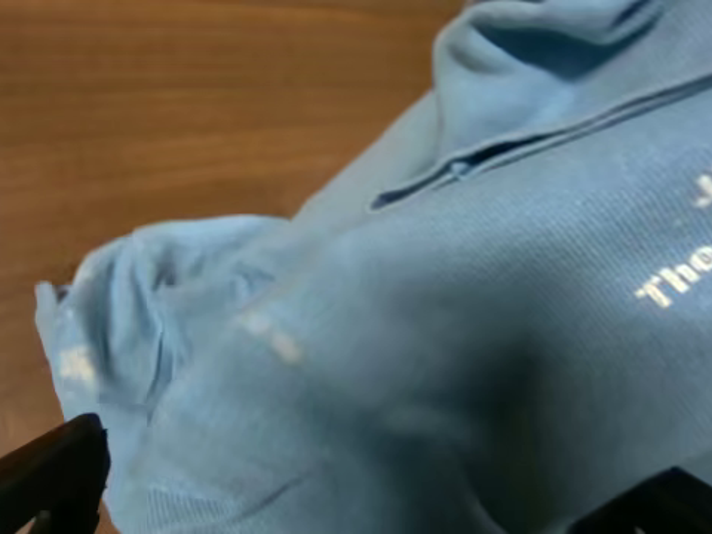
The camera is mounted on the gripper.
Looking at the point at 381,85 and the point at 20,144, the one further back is the point at 381,85.
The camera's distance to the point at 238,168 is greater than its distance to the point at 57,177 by two inches.
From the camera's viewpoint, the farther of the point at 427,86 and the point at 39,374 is the point at 427,86.
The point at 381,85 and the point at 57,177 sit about twelve inches from each other.
